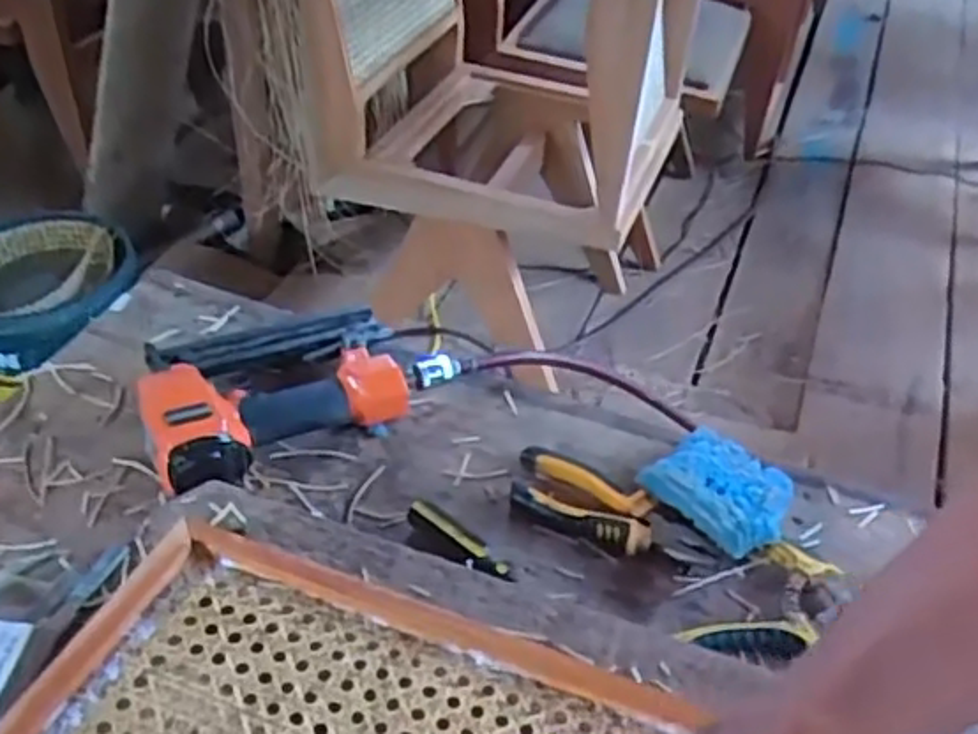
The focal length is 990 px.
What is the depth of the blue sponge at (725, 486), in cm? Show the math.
Edge pixels: (668, 452), (779, 539)
Actual size: about 10.4 cm
Size in the image = sqrt((779 - 668)^2 + (539 - 452)^2) = 141 px
Distance = focal length * actual size / size in the image = 990 * 10.4 / 141 = 73.0 cm
